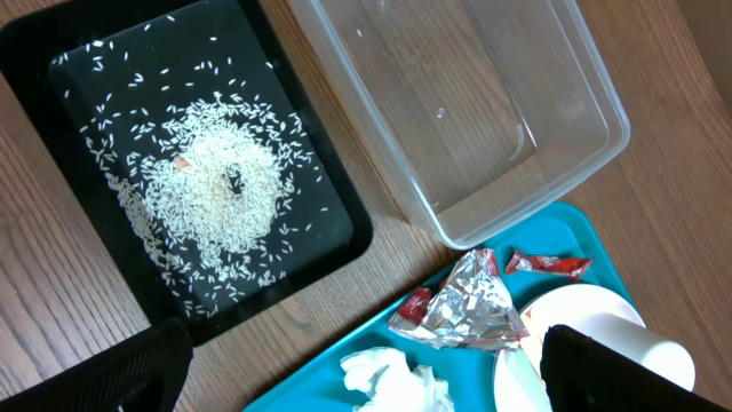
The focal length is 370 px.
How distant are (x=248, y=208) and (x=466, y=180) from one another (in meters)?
0.21

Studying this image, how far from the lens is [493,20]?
0.36 metres

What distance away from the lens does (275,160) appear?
13.05 inches

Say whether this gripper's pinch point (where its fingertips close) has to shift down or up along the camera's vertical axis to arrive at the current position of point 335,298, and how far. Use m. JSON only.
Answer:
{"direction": "down", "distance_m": 0.050}

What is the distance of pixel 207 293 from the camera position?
0.32 meters

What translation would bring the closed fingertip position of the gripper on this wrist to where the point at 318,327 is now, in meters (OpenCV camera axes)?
(-0.044, 0.077, 0.246)

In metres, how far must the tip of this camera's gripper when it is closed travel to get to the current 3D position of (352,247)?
0.25

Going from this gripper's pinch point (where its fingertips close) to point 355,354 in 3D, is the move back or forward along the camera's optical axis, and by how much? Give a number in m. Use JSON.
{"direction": "forward", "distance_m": 0.222}

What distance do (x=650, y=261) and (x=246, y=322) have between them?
0.44 m

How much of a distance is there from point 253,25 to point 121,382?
12.87 inches

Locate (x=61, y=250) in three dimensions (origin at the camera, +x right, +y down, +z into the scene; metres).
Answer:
(-0.249, 0.035, 0.299)

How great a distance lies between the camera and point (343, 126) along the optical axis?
0.35 meters

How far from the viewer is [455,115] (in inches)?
14.55

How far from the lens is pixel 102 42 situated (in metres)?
0.30

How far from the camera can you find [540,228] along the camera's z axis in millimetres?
383

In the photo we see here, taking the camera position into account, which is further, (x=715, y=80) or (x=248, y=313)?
(x=715, y=80)

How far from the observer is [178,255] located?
315 millimetres

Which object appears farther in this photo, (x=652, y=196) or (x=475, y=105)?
(x=652, y=196)

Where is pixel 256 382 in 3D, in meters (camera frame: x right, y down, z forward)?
(-0.098, 0.157, 0.330)

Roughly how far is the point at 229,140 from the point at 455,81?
8.82 inches

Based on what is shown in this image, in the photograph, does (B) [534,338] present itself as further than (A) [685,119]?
No

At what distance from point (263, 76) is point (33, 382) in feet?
1.03

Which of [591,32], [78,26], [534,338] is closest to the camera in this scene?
[78,26]

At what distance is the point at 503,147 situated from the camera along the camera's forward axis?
380 mm

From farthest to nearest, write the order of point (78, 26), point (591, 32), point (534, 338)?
1. point (591, 32)
2. point (534, 338)
3. point (78, 26)

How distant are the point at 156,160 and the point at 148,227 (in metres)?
0.06

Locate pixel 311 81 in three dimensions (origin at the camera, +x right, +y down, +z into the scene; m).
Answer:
(-0.051, -0.115, 0.342)
